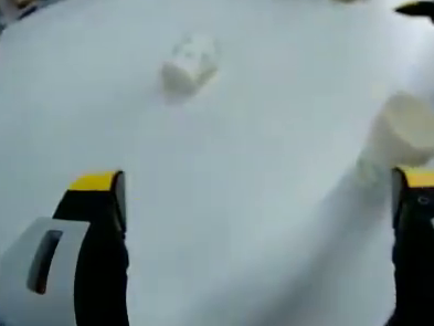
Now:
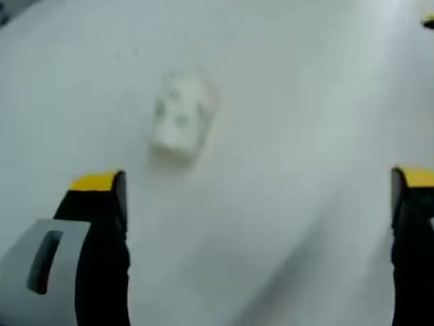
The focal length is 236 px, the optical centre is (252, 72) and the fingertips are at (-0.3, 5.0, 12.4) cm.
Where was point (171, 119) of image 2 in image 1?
[183, 54]
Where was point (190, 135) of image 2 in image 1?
[194, 67]
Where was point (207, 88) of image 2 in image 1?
[214, 46]
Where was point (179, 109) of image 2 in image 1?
[190, 48]
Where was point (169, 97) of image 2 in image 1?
[183, 41]
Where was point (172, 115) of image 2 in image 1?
[183, 51]
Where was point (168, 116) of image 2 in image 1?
[179, 53]
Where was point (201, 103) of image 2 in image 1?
[207, 53]
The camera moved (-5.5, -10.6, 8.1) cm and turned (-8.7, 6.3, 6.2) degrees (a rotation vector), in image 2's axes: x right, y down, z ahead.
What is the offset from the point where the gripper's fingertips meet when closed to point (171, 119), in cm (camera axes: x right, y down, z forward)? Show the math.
Match in image 1: (183, 54)
Lens distortion: small
With the camera's turn undone = (183, 54) rotated by (8.7, -6.3, -6.2) degrees = (148, 25)
Parallax in y = 25 - 119 = -94 px
Pixels from centre = 25 - 72 = -47 px
Depth = (focal length * move down - pixels from centre * move ahead) / parallax = (236 * (-10.6) - (-47) * 8.1) / (-94) = (-2501.6 - (-380.7)) / (-94) = -2120.9 / (-94) = 22.6 cm
Right of the camera ~ -8.2 cm
Down from the camera ~ 4.8 cm
Offset = (right, down, depth) - fingertips = (-8.2, 4.8, 22.6) - (-0.3, 5.0, 12.4) = (-7.9, -0.2, 10.2) cm
Between the fingers? no
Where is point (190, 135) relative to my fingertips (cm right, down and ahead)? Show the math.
Match in image 1: (194, 67)
Lens distortion: small
With the camera's turn undone = (194, 67) rotated by (8.7, -6.3, -6.2) degrees = (162, 38)
Parallax in y = 38 - 135 = -97 px
Pixels from centre = 38 - 72 = -34 px
Depth = (focal length * move down - pixels from centre * move ahead) / parallax = (236 * (-10.6) - (-34) * 8.1) / (-97) = (-2501.6 - (-275.4)) / (-97) = -2226.2 / (-97) = 23.0 cm
Right of the camera ~ -6.3 cm
Down from the camera ~ 6.5 cm
Offset = (right, down, depth) - fingertips = (-6.3, 6.5, 23.0) - (-0.3, 5.0, 12.4) = (-6.0, 1.5, 10.6) cm
Between the fingers? no
